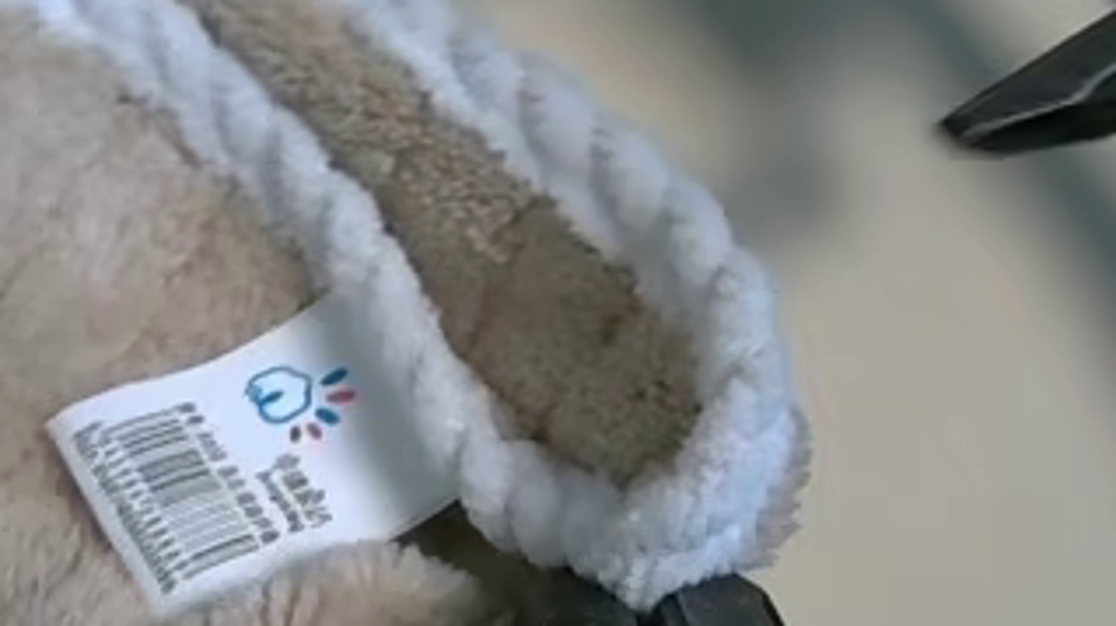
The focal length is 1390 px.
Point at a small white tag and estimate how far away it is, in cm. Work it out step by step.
Location: (215, 459)
Endpoints: (101, 527), (401, 400)
Size in the image = √((401 - 101)² + (527 - 400)²) = 326 px
True size ≈ 3.1 cm
Distance = focal length × true size / size in the image = 1390 × 3.1 / 326 = 13.2 cm
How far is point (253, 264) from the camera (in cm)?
14.3
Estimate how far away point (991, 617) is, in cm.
28.6
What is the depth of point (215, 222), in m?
0.145
